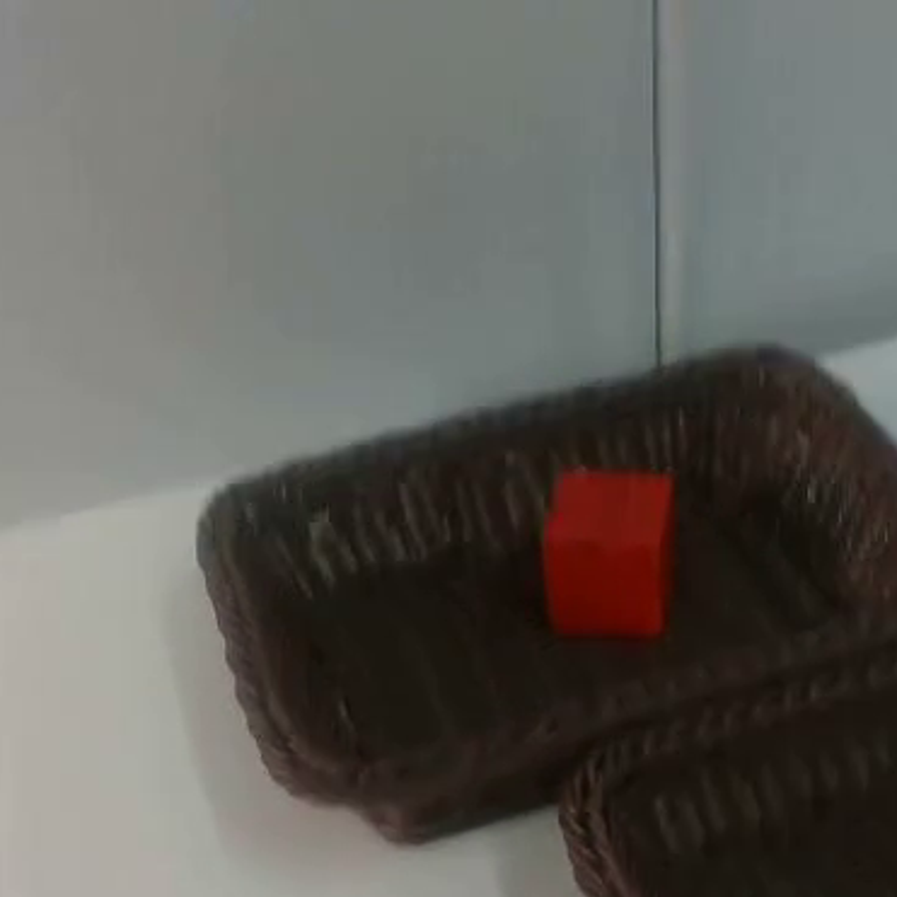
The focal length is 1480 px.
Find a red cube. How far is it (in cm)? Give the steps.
Location: (610, 518)
Edges: (608, 472), (608, 634)
Apparent size = 634 - 472 = 162 px
True size ~ 6.8 cm
Distance from the camera = focal length * true size / apparent size = 1480 * 6.8 / 162 = 62.1 cm
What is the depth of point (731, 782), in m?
0.545
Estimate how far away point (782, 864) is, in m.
0.548
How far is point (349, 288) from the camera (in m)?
0.689
